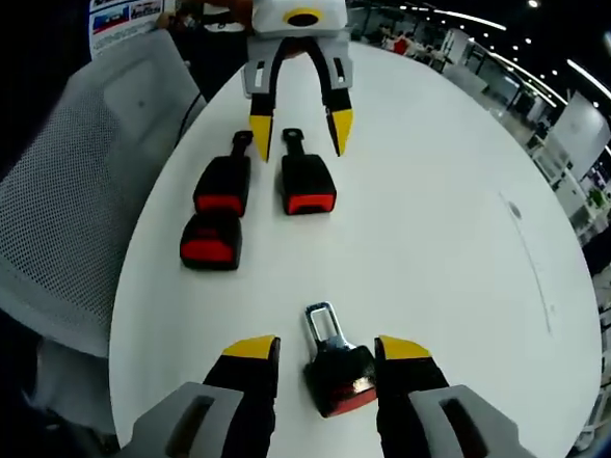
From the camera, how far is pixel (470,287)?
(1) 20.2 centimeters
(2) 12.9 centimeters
1
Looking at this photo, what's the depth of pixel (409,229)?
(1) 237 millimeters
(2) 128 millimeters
1
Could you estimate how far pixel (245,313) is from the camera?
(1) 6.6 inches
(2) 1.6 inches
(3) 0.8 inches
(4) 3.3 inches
1
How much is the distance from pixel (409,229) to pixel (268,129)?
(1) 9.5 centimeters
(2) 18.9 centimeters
2
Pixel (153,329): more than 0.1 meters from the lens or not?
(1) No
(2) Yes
2
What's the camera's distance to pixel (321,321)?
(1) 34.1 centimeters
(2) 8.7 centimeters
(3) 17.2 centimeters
3
